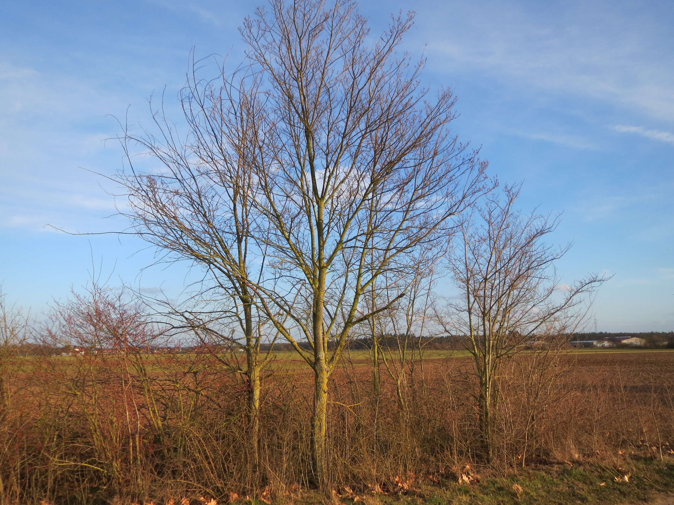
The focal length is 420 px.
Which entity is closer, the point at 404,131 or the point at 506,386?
the point at 404,131

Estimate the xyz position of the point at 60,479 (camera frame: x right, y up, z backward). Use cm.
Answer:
(-396, -325, -605)

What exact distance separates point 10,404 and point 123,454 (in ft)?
5.90

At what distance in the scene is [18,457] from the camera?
572 centimetres

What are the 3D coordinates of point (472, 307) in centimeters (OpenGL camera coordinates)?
(299, -121, -937)

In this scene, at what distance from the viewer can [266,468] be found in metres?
6.45

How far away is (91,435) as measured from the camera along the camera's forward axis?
603cm

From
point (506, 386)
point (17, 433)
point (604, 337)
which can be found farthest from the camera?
point (604, 337)

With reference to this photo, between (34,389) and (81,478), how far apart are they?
149 centimetres

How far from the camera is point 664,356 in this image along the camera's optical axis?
37.4 meters

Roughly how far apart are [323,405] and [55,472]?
3930 millimetres

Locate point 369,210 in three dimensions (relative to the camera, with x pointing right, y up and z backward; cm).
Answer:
(54, 72, -718)

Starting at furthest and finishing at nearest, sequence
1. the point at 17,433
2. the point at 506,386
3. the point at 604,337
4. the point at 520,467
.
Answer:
the point at 604,337 > the point at 506,386 > the point at 520,467 > the point at 17,433

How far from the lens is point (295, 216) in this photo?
700 cm

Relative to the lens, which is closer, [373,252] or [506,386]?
[373,252]

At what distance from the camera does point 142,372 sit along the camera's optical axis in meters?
6.41

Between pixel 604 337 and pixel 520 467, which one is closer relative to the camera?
pixel 520 467

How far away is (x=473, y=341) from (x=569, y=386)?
12.2 feet

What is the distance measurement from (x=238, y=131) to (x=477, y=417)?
769 centimetres

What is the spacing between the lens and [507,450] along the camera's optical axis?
8.48 metres

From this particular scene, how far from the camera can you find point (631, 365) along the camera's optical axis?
97.2ft

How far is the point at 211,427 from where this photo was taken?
665 centimetres

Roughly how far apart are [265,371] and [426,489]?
3203mm
